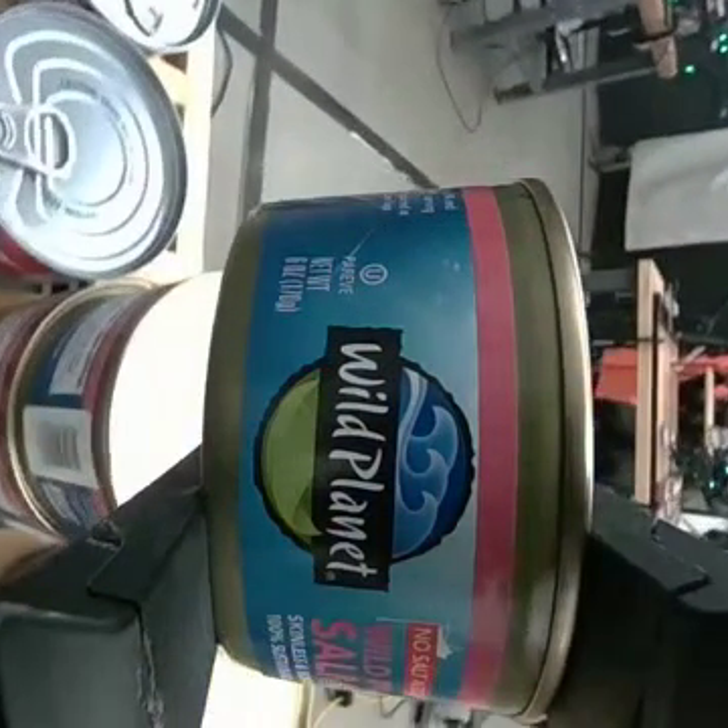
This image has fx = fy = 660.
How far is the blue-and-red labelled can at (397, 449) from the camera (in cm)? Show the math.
Physical size ≈ 4.5 cm
Opposite edges: (205, 449), (589, 449)
Size in pixels = 589 - 205 = 384 px
Depth = focal length · physical size / size in pixels = 660 · 4.5 / 384 = 7.7 cm
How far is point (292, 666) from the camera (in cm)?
8.6
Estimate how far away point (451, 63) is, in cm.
293.9
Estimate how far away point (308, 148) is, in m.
2.026
